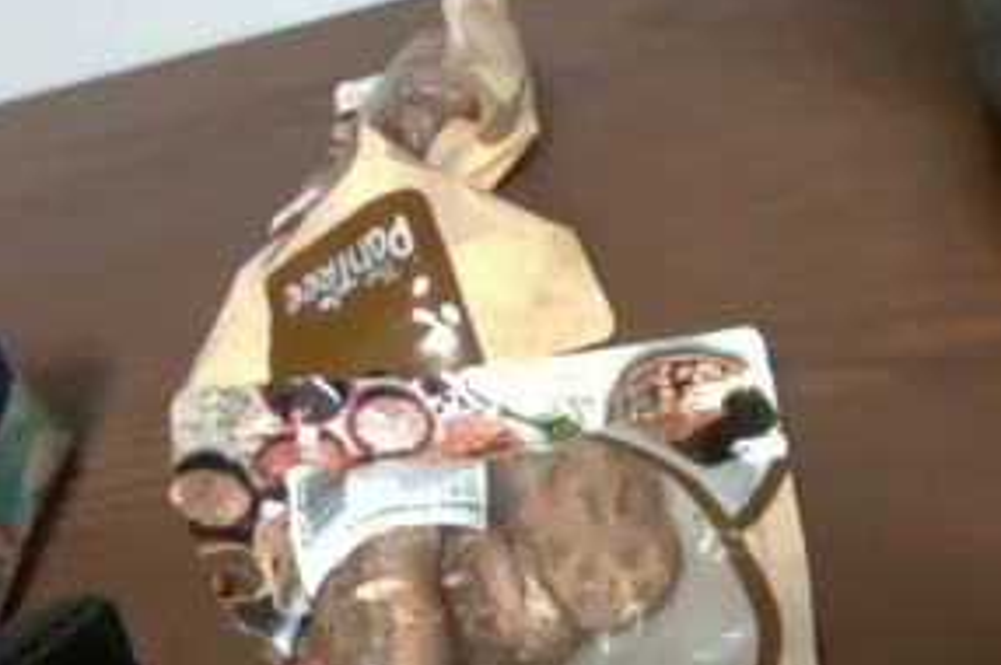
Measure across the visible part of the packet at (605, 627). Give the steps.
True size ~ 12.3 cm
Endpoints: (285, 664), (810, 605)
Size in pixels = sqrt((810 - 285)**2 + (664 - 605)**2) = 528 px
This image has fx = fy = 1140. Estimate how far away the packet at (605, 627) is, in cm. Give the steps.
Distance from the camera = focal length * true size / size in pixels = 1140 * 12.3 / 528 = 26.6 cm
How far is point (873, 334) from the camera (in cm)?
34.3
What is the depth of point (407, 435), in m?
0.29
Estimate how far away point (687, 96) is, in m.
0.47
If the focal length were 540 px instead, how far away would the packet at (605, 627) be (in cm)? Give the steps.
Distance from the camera = focal length * true size / size in pixels = 540 * 12.3 / 528 = 12.6 cm
